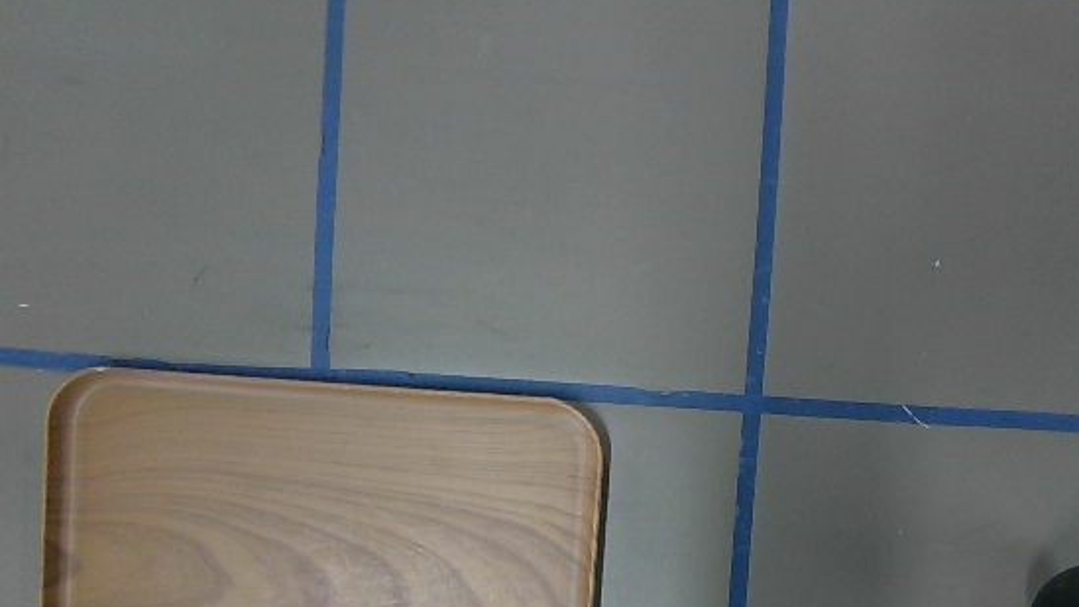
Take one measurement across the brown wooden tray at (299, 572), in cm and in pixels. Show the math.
Physical size ≈ 31.2 cm
Edge pixels: (45, 561), (594, 599)
Size in the image = sqrt((594 - 45)^2 + (599 - 561)^2) = 550 px
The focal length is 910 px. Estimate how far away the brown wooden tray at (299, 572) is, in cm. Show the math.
Depth = focal length * physical size / size in the image = 910 * 31.2 / 550 = 51.6 cm
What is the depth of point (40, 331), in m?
0.51
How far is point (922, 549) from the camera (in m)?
0.51
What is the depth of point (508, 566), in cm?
51.5
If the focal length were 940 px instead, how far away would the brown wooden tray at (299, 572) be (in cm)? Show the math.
Depth = focal length * physical size / size in the image = 940 * 31.2 / 550 = 53.3 cm
